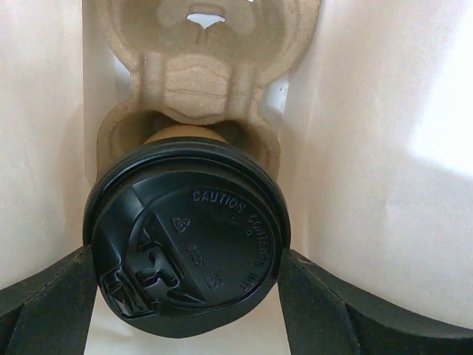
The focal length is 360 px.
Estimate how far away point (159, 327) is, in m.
0.14
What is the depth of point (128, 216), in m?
0.13
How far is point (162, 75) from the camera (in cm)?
20.8
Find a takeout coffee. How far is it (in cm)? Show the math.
Location: (187, 237)
Edges: (157, 142), (218, 326)
Span in pixels = √((218 − 157)² + (326 − 142)²) = 194 px
Physical span ≈ 7.6 cm
Depth = focal length × physical span ÷ span in pixels = 360 × 7.6 ÷ 194 = 14.1 cm
